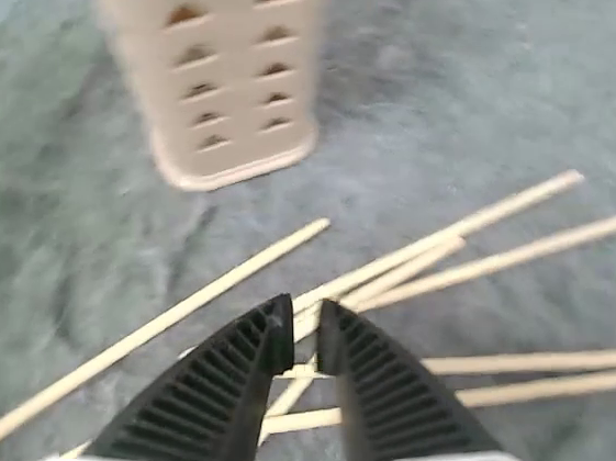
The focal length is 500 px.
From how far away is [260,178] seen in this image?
8.94 inches

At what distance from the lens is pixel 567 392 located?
0.197m

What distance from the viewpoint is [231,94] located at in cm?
17.6

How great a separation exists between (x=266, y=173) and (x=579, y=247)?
0.144 meters

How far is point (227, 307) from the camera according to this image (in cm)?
20.5

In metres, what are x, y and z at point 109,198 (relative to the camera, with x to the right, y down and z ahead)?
(-0.086, -0.014, 0.217)

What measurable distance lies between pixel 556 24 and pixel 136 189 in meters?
0.236

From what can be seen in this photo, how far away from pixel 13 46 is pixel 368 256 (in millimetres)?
201

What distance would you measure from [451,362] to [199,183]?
12.9cm

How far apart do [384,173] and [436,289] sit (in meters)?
0.058

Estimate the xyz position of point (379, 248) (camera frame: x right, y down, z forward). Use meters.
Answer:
(0.031, 0.008, 0.218)

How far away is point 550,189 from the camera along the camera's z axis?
0.231 meters

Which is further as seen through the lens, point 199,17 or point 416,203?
point 416,203

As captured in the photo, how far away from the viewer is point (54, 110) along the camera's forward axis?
233 mm

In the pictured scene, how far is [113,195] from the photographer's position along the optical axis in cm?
21.8

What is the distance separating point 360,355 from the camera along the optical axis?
0.106 meters

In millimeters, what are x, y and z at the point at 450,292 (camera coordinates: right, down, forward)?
(61, 26, 212)

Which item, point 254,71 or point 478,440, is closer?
point 478,440

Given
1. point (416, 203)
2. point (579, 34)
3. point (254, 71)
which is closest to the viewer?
point (254, 71)

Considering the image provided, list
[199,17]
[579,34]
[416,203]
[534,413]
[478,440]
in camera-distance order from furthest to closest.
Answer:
[579,34]
[416,203]
[534,413]
[199,17]
[478,440]

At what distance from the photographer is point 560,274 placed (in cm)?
21.6

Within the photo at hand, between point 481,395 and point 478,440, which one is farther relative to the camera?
point 481,395

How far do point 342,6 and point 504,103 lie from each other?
0.333ft
